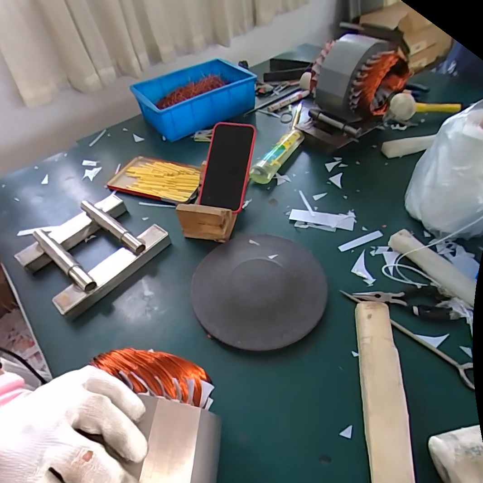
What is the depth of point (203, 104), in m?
0.782
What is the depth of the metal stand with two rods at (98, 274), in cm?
52.8
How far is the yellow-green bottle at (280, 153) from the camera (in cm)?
67.3
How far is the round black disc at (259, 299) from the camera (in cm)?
46.0
